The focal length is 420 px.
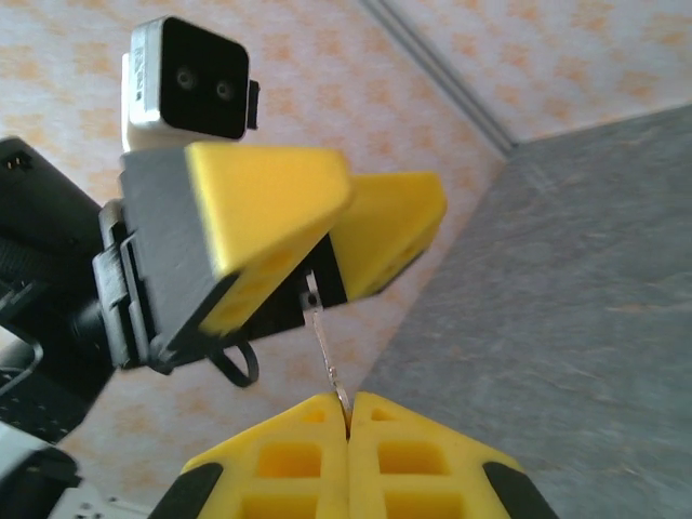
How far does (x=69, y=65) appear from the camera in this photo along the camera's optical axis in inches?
24.31

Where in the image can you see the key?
(327, 362)

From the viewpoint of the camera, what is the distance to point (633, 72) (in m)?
0.59

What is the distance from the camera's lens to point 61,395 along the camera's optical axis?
21.7 centimetres

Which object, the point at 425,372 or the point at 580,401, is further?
the point at 425,372

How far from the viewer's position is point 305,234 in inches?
4.01

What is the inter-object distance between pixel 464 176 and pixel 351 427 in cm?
85.6

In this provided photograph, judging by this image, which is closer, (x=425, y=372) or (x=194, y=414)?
(x=425, y=372)

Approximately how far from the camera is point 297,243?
10.4cm

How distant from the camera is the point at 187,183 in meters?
0.10

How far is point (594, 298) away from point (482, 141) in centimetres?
49.3

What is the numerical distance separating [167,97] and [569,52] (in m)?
0.66

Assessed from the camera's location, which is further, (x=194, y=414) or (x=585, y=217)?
(x=194, y=414)

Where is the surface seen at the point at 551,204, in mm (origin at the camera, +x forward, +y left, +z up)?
(646, -309, 78)

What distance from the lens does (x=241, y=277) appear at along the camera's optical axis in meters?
0.10

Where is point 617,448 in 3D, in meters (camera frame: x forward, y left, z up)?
(0.371, -0.237, -0.170)

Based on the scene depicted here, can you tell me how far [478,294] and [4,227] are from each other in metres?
0.59

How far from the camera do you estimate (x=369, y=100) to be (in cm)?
78.7
